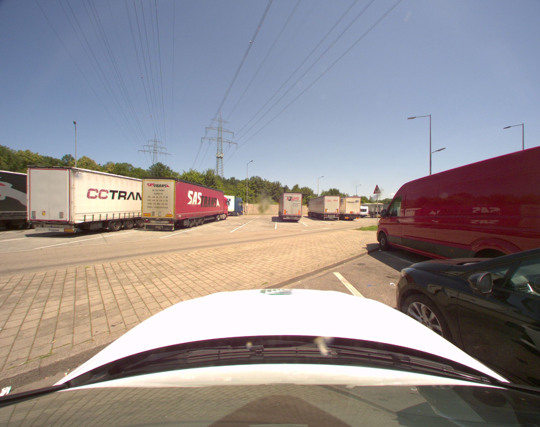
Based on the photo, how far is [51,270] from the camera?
4.76 m

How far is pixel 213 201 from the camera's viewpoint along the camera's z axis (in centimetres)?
2367

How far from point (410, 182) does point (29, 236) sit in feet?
64.7

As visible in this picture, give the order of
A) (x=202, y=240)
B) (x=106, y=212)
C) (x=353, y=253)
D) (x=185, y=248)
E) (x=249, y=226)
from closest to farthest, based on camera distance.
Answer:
(x=353, y=253) < (x=185, y=248) < (x=202, y=240) < (x=106, y=212) < (x=249, y=226)

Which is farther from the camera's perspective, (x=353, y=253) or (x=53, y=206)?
(x=53, y=206)

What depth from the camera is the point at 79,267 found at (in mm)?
4954

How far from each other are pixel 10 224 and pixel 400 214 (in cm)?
2518

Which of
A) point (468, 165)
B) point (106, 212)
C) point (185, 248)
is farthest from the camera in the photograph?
point (106, 212)

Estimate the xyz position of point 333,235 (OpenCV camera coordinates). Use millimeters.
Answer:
(3559, 1332, 11965)

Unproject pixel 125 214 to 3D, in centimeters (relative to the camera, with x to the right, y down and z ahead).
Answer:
(-1127, 13, 1532)

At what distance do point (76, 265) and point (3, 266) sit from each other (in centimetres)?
209

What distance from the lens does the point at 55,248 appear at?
29.5 feet

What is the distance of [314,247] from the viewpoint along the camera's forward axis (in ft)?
26.5

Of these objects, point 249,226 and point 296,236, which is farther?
point 249,226

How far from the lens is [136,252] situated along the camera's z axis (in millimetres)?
7659

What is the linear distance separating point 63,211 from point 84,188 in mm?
1637

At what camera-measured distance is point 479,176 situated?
402 cm

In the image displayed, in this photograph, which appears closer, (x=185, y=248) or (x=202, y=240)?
(x=185, y=248)

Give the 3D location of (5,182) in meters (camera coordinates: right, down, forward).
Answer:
(-17.82, -1.92, 13.40)

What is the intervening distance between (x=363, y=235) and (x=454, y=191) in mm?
7579

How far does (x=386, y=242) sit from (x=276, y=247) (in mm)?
4249

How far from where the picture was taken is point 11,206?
44.7 ft

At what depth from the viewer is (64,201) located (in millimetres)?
11428
